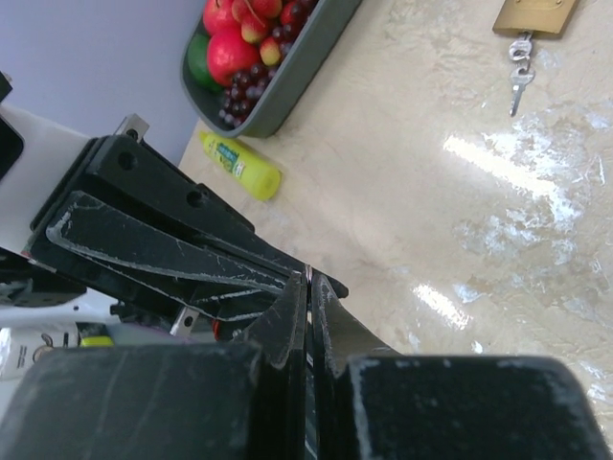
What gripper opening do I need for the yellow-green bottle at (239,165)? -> Roughly 4.6 centimetres
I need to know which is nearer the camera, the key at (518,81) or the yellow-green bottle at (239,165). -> The key
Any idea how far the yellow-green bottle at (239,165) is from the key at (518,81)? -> Roughly 34.1 centimetres
